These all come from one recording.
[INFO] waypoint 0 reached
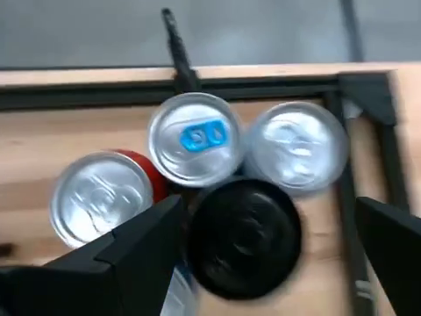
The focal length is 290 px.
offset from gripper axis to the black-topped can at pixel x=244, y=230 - 1.3 cm left, then 2.0 cm down
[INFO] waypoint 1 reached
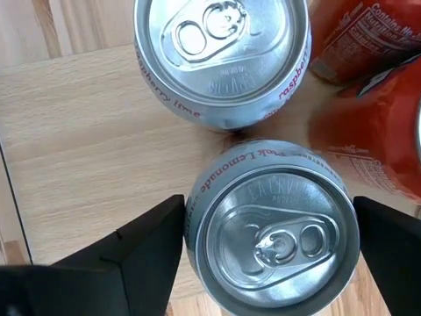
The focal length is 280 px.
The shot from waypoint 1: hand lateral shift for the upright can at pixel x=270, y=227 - 0.4 cm left
